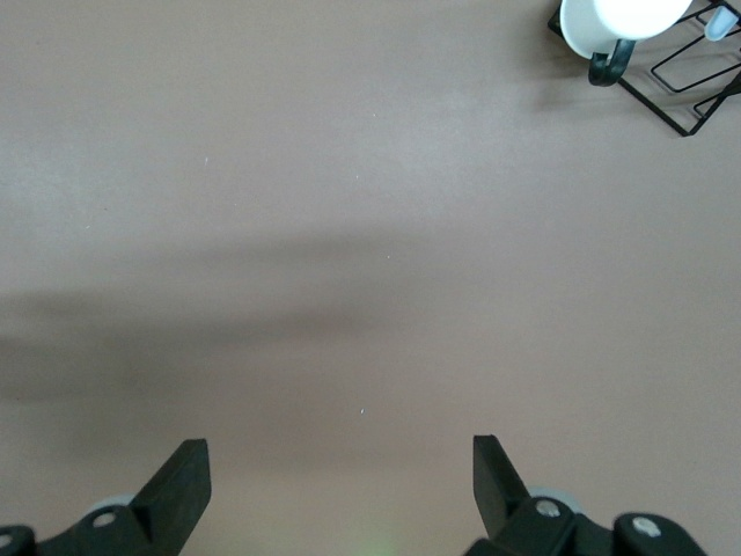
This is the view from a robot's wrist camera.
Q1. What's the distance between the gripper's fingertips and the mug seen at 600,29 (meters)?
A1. 0.437 m

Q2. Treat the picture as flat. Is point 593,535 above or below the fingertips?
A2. below

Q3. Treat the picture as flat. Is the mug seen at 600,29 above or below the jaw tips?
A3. above

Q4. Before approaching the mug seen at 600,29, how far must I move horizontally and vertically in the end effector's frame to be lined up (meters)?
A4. 0.222 m right, 0.260 m up

